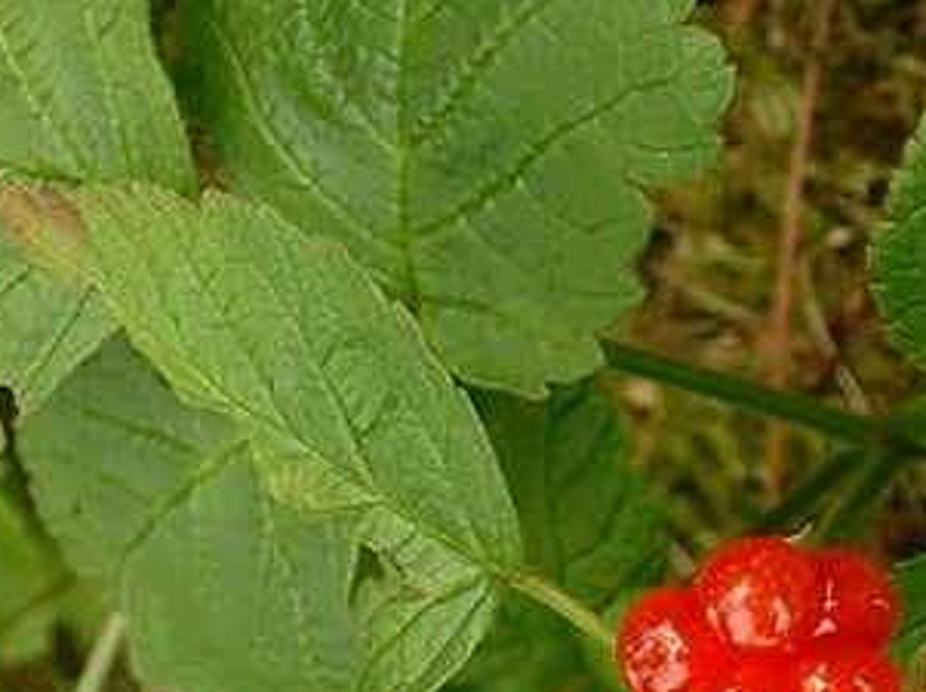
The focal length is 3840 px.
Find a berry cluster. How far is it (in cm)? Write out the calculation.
Position in the image: (767, 659)
Edges: (622, 678), (890, 638)
Size in pixels = sqrt((890 - 622)^2 + (678 - 638)^2) = 271 px
True size ≈ 1.7 cm
Distance from the camera = focal length * true size / size in pixels = 3840 * 1.7 / 271 = 24.1 cm
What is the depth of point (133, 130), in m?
0.272
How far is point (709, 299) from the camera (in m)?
0.355
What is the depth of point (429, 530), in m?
0.250
